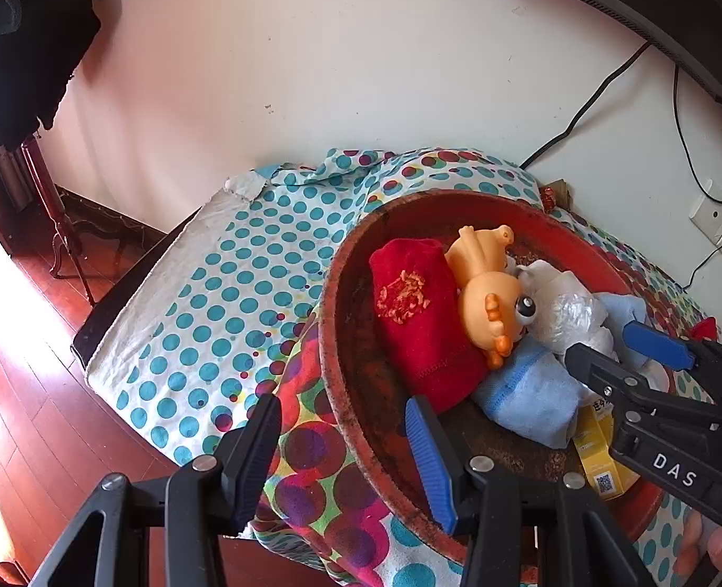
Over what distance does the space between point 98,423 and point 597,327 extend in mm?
1028

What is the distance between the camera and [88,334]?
1.061 feet

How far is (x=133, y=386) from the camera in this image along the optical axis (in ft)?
0.973

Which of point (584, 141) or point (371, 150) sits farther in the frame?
point (371, 150)

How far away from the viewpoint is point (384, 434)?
172 millimetres

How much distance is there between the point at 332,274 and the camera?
19.5 cm

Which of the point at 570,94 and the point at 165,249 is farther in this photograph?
the point at 165,249

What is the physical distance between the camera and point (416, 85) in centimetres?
39.5

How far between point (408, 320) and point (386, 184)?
25.2 centimetres

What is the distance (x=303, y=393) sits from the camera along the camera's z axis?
18.4 centimetres

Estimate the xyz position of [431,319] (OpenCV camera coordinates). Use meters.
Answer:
(0.038, 0.013, 0.170)

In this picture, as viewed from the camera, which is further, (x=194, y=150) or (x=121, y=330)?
(x=194, y=150)

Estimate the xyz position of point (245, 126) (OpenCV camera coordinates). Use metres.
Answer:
(-0.223, -0.336, 0.551)

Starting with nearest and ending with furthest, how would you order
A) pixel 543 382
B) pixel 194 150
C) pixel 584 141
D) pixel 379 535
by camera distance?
pixel 379 535 < pixel 543 382 < pixel 584 141 < pixel 194 150

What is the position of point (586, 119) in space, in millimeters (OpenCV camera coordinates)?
(311, -244, 315)

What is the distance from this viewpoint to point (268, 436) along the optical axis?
0.295 ft

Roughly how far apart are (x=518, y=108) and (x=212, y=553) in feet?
1.661

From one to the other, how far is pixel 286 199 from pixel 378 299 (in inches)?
16.13

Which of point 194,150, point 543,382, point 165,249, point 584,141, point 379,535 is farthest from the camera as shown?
point 194,150

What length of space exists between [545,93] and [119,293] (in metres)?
0.659

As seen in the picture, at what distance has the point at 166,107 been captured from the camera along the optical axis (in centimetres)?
57.1

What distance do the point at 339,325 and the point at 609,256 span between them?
40.3 centimetres

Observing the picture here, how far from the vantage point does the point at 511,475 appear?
0.066m
